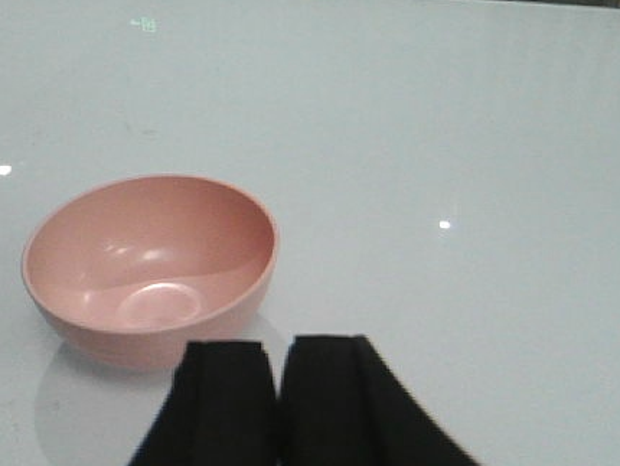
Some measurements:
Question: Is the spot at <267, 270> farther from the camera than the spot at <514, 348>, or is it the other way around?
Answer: The more distant is the spot at <514, 348>.

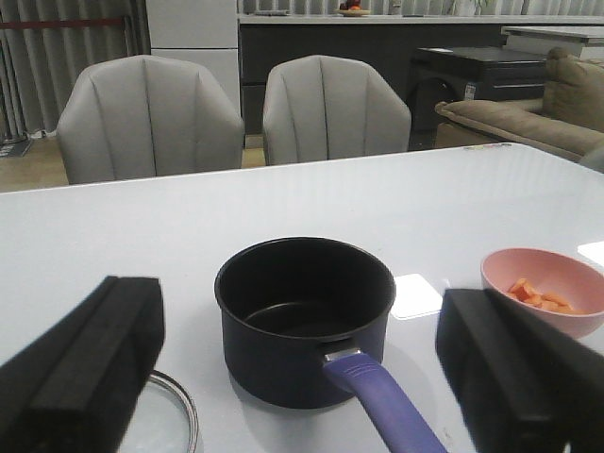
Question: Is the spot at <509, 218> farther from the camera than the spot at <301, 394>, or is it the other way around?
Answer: The more distant is the spot at <509, 218>.

